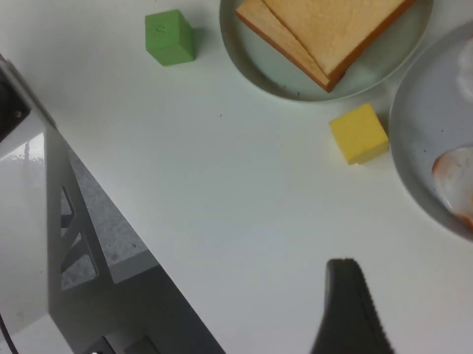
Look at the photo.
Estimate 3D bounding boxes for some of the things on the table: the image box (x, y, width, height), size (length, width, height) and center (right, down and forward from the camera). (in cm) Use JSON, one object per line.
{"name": "green cube", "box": [145, 9, 51, 57], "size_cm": [4.1, 3.7, 3.6], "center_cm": [-5.9, -12.9, 43.4]}

